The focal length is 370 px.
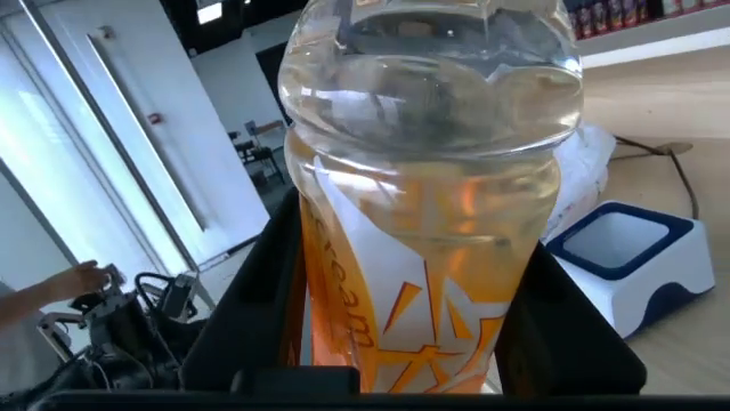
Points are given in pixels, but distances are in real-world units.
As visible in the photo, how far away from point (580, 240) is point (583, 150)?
22.4cm

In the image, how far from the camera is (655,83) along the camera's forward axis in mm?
583

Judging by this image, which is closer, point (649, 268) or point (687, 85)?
point (649, 268)

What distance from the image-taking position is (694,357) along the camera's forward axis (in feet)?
0.911

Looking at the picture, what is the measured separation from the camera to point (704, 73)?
51.9 cm

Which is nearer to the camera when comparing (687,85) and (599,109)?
(687,85)

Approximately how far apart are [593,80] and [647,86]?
0.312 ft

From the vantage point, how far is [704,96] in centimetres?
53.0

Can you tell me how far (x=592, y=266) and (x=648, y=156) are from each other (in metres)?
0.363

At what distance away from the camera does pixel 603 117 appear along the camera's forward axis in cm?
69.1

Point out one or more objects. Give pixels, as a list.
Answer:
- bottle (428,230)

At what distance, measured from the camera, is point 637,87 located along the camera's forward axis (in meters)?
0.610

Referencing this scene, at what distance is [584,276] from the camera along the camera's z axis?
0.314 metres

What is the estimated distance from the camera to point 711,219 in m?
0.393

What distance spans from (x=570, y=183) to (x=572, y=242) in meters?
0.187

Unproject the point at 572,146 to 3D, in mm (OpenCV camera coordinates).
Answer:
(316, -86, 566)

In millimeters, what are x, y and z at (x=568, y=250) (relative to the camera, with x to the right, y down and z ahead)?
(193, 44, 352)

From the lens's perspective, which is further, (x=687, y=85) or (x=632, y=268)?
(x=687, y=85)
